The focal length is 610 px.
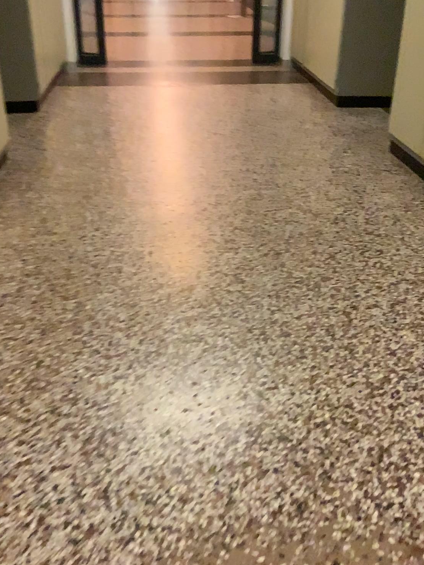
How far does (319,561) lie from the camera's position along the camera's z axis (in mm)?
1535

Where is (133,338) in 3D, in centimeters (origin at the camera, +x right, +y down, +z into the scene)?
(-30, 21, 235)

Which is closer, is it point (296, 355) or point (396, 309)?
point (296, 355)

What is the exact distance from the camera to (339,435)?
1.91 meters

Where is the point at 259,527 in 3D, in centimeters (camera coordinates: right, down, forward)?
(12, 63, 162)

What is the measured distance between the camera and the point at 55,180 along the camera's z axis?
383cm

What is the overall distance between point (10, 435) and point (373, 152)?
11.2 ft

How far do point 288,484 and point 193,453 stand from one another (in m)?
0.29

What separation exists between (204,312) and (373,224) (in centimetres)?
127

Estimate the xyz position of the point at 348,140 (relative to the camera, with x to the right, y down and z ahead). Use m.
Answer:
(1.04, -1.08, 4.62)

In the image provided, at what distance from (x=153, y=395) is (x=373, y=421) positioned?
2.35ft

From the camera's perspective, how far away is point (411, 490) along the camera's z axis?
1731 mm

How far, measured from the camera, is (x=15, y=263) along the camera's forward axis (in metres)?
2.86

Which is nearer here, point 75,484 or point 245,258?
point 75,484

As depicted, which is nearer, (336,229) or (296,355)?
(296,355)

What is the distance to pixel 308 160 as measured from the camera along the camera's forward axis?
166 inches

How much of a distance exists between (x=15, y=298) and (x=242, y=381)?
3.55 ft

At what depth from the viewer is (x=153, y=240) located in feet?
10.1

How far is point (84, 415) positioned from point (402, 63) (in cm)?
278

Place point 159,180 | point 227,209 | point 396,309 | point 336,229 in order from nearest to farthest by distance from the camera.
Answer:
point 396,309
point 336,229
point 227,209
point 159,180

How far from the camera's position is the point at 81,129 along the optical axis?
4772 mm

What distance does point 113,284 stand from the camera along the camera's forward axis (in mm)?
2708

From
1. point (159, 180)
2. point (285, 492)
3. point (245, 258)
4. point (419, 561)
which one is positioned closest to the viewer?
point (419, 561)
